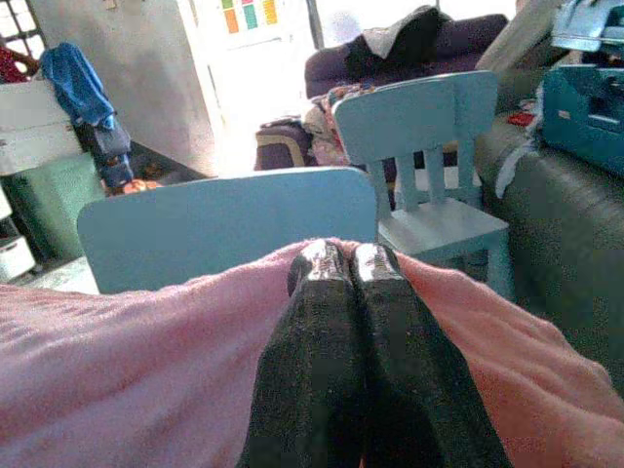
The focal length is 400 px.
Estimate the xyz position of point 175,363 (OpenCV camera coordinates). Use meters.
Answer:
(-0.034, 0.033, 0.100)

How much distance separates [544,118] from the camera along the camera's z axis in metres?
0.94

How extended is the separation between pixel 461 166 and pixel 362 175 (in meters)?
0.91

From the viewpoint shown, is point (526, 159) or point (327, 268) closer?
point (327, 268)

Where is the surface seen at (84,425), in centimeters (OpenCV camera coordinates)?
(-5.3, 4.5, 9.2)

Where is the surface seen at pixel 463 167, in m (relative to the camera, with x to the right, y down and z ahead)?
(0.462, -0.192, 1.211)

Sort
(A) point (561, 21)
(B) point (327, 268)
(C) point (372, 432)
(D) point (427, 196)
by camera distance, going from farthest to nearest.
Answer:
(D) point (427, 196)
(A) point (561, 21)
(B) point (327, 268)
(C) point (372, 432)

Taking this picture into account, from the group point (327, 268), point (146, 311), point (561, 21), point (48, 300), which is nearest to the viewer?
point (327, 268)

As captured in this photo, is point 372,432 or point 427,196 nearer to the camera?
point 372,432

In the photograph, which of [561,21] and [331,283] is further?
[561,21]

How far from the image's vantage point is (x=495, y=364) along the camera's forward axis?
107 mm

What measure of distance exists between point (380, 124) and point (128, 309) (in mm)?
1036

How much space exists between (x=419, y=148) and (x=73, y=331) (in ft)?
3.62

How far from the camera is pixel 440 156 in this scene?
115.2 cm

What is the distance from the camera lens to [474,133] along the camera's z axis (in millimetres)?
1148

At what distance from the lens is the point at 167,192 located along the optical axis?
45.8cm

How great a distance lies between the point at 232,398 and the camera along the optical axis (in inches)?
3.66

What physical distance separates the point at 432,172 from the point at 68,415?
3.833 ft

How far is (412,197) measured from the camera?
3.814ft

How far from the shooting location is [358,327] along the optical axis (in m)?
0.07

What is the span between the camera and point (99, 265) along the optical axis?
49.3 cm

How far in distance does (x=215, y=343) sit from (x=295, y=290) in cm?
3.4

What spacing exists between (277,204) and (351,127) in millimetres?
687
